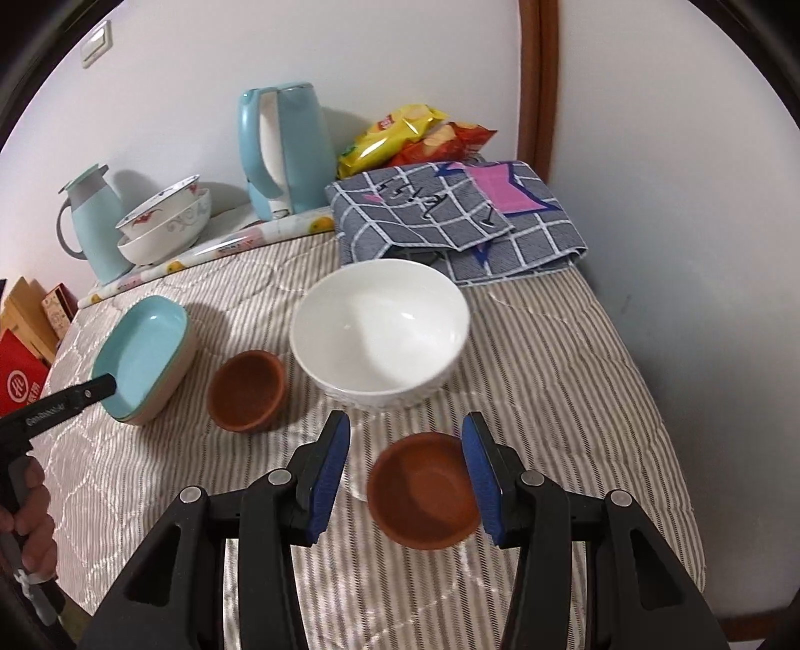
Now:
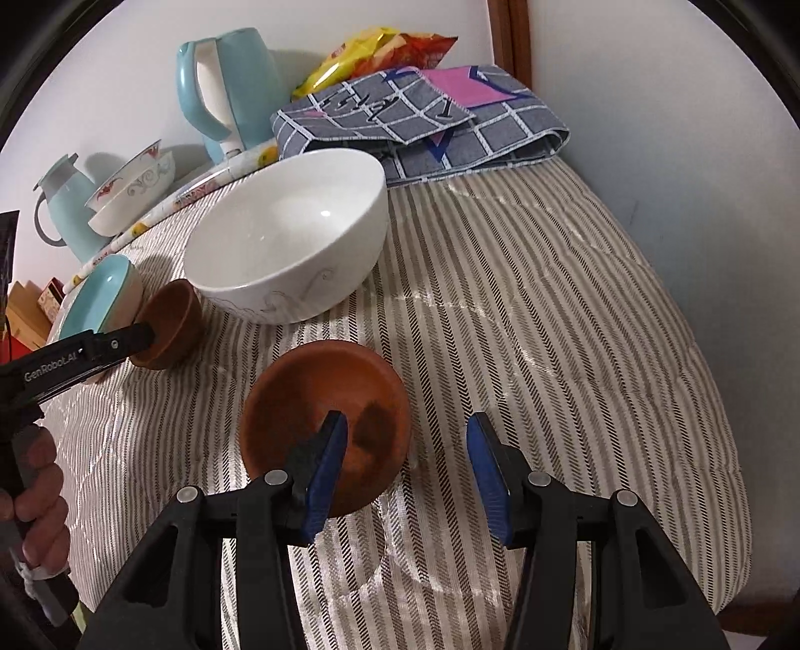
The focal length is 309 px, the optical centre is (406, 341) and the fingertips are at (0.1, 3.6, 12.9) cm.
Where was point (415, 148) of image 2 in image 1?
[464, 253]
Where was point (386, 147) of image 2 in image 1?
[440, 248]
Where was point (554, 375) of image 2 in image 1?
[565, 451]
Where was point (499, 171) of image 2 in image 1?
[527, 279]
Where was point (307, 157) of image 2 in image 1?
[390, 264]
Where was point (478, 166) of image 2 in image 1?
[512, 275]
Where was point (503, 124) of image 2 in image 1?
[535, 236]
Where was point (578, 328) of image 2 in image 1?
[581, 417]
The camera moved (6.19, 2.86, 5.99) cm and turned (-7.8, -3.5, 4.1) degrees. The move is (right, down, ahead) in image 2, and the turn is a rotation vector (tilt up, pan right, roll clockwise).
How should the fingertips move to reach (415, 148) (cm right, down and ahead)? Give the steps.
Match in image 1: (464, 253)
Lens distortion: large, but it mostly cancels out here
Without the rotation = (464, 253) rotated by (7.8, 3.5, -4.1) degrees = (479, 199)
Parallax in x = 479 - 415 = 64 px
Pixels from centre = 479 - 406 = 73 px
Depth = (focal length × move right - pixels from centre × move ahead) / parallax = (309 × 6.19 - 73 × 5.99) / 64 = (1912.71 - 437.27) / 64 = 1475.44 / 64 = 23.1 cm
Right of the camera ≈ 0.8 cm
Down from the camera ≈ -16.8 cm
From the fingertips = (right, down, depth) - fingertips = (0.8, -16.8, 23.1) - (0.1, 3.6, 12.9) = (0.7, -20.4, 10.2) cm
Between the fingers? no
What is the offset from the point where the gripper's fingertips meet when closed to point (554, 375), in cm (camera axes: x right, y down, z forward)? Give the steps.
Match in image 1: (565, 451)
Lens distortion: too large to triangulate
Depth by eye ≈ 13.5 cm
Right of the camera ≈ 7.1 cm
Down from the camera ≈ 1.6 cm
From the fingertips = (right, down, depth) - fingertips = (7.1, 1.6, 13.5) - (0.1, 3.6, 12.9) = (7.0, -2.0, 0.6) cm
Between the fingers? no
